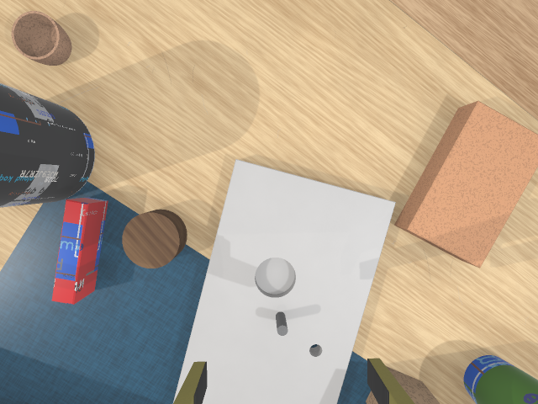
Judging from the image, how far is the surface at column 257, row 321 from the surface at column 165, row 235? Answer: About 0.09 meters.
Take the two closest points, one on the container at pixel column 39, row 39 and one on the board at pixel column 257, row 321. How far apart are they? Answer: About 0.14 meters.
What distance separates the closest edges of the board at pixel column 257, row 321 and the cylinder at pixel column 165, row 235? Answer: About 0.02 meters.
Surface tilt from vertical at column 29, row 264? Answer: About 90 degrees.
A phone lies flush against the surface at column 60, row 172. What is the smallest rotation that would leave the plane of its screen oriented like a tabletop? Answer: About 90 degrees.
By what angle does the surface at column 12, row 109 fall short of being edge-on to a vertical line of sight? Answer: About 0 degrees.
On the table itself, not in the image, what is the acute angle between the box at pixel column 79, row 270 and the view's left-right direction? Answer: About 79 degrees.
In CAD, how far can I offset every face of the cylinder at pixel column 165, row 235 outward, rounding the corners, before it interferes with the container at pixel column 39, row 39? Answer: About 0.12 meters.
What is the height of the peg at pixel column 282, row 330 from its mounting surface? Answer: About 0.02 meters.
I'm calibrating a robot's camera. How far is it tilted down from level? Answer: About 86 degrees.
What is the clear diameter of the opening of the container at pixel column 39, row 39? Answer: About 0.03 meters.
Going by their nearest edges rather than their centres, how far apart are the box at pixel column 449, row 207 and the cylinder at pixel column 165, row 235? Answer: About 0.16 meters.
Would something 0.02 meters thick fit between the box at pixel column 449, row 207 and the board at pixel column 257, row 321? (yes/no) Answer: No.
